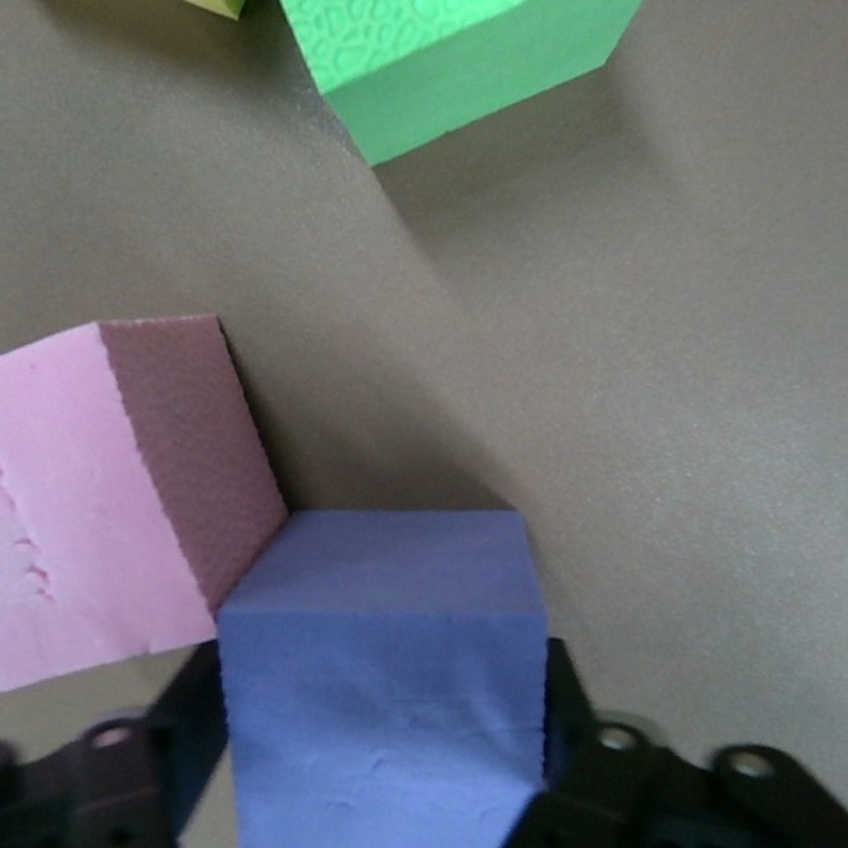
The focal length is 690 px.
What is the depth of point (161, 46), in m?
0.163
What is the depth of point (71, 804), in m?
0.094
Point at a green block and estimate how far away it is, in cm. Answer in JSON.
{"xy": [407, 69], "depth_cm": 11.0}
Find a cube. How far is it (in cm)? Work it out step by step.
Location: (382, 635)
Endpoints: (225, 679), (543, 679)
Apparent size = 543 - 225 = 318 px
Actual size ≈ 5.8 cm
Distance = focal length × actual size / apparent size = 690 × 5.8 / 318 = 12.6 cm
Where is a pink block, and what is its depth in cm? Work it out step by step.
Location: (69, 499)
Endpoints: (5, 355), (114, 659)
Apparent size = √((114 - 5)² + (659 - 355)²) = 323 px
Actual size ≈ 5.8 cm
Distance = focal length × actual size / apparent size = 690 × 5.8 / 323 = 12.4 cm
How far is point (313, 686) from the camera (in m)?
0.125
